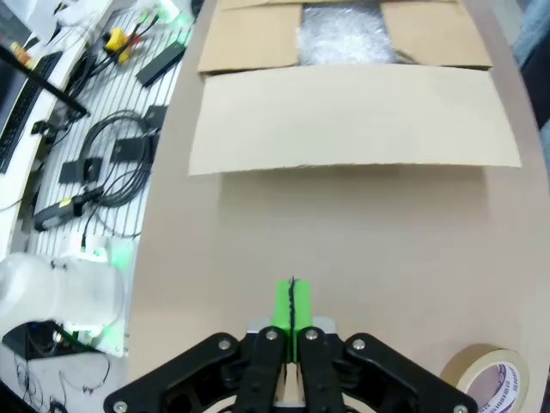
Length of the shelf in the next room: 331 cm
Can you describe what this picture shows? A black gripper with green fingertips is over a brown surface with an open cardboard box and a roll of tape, while cables and other equipment sit off to the left.
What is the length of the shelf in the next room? The shelf in the next room is 331 cm long.
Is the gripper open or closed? The gripper looks closed, with its green fingertips together.
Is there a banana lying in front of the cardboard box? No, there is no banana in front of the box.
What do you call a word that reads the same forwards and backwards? It is called a palindrome.
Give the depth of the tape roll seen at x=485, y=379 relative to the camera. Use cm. That's 28 centimetres.
